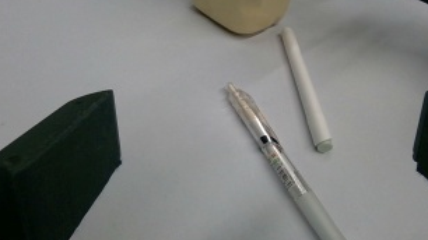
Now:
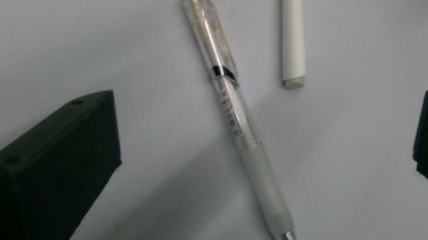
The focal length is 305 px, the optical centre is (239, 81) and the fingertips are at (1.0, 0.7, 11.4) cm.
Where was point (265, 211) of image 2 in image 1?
out of view
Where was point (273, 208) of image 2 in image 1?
out of view
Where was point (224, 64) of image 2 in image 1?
[269, 134]
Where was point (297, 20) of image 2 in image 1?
[314, 101]
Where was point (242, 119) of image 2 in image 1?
[291, 173]
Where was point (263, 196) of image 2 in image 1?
[321, 230]
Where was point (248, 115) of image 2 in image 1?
[295, 170]
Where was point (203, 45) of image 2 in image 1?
[249, 124]
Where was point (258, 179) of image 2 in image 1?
[314, 217]
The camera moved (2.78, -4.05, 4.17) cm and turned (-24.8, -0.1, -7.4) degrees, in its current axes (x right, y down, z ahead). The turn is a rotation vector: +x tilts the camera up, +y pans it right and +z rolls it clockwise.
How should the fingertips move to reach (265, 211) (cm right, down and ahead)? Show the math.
Same point in image 1: out of view, so can't triangulate
Depth by eye ≈ 13.5 cm
Right of the camera = (x - centre x) · depth / focal length = (265 - 239) · 13.5 / 305 = 1.2 cm
Down from the camera = (y - centre y) · depth / focal length = (211 - 81) · 13.5 / 305 = 5.8 cm
Offset = (right, down, depth) - fingertips = (1.2, 5.8, 13.5) - (1.0, 0.7, 11.4) = (0.2, 5.1, 2.1) cm
Between the fingers? no
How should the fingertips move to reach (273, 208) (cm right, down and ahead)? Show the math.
Same point in image 1: out of view, so can't triangulate
Depth by eye ≈ 13.4 cm
Right of the camera = (x - centre x) · depth / focal length = (273 - 239) · 13.4 / 305 = 1.5 cm
Down from the camera = (y - centre y) · depth / focal length = (208 - 81) · 13.4 / 305 = 5.6 cm
Offset = (right, down, depth) - fingertips = (1.5, 5.6, 13.4) - (1.0, 0.7, 11.4) = (0.5, 4.9, 2.0) cm
Between the fingers? no
